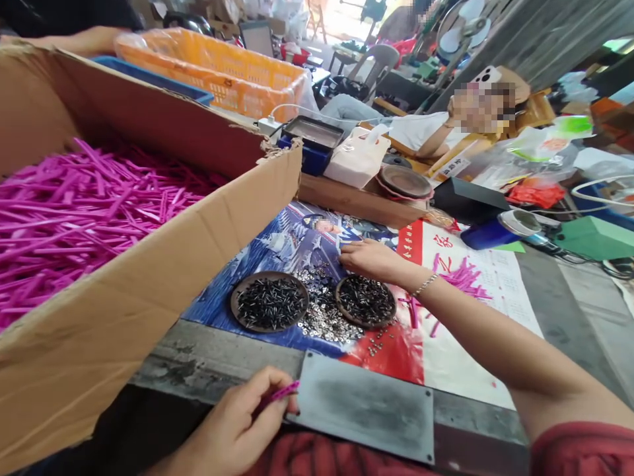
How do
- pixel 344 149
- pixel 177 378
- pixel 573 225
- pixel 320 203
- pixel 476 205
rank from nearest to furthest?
pixel 177 378
pixel 344 149
pixel 320 203
pixel 476 205
pixel 573 225

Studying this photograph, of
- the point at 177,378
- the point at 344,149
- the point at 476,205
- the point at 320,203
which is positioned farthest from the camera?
the point at 476,205

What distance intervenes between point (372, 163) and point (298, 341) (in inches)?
15.84

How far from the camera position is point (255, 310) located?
0.30 metres

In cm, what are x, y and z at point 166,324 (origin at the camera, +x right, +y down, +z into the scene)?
(-14.4, 10.9, 19.3)

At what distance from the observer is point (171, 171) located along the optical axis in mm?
346

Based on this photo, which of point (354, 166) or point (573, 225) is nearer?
point (354, 166)

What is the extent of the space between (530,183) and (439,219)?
0.49 metres

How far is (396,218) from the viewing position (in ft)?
1.60

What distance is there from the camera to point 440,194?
57.3cm

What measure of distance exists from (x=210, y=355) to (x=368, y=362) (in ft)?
0.75

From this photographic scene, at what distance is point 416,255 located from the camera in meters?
0.49

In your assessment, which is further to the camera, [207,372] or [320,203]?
[320,203]

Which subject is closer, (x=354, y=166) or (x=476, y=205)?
(x=354, y=166)

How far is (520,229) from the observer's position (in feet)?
1.54

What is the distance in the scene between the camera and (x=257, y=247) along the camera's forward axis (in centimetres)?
38.5

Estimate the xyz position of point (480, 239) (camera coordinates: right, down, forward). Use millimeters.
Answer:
(418, 3, 550)

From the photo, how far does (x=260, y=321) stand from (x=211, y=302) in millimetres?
84

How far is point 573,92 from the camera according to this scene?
3.976 ft

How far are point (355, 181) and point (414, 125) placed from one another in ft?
3.75

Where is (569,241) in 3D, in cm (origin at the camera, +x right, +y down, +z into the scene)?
(77.9, 1.1, 67.7)

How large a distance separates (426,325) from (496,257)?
1.169ft

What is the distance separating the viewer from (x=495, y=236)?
0.54 metres
